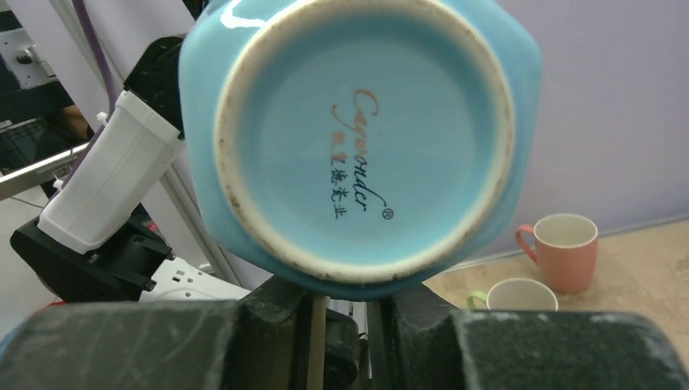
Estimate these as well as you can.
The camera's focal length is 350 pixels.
**Question:** Suppose a leash fixed at the camera lets a toy go as far as the light blue mug @ 360,101 at most. Could the toy get to the pink mug @ 565,231?
**Answer:** no

**Question:** If the pink mug @ 565,231 and the light blue mug @ 360,101 swapped places, would the pink mug @ 565,231 end up farther right in the picture?
**Answer:** no

**Question:** If the pink mug @ 565,231 were shoved to the right across the picture, would it head toward the middle or the edge?
**Answer:** the edge

**Question:** Does `assert z(the light blue mug @ 360,101) <= z(the pink mug @ 565,231)` pass, with z the distance along the camera's optical axis?
**Answer:** yes

**Question:** Pushing a blind up over this picture from the bottom, which disappears first: the pink mug @ 565,231 or the light blue mug @ 360,101?
**Answer:** the pink mug

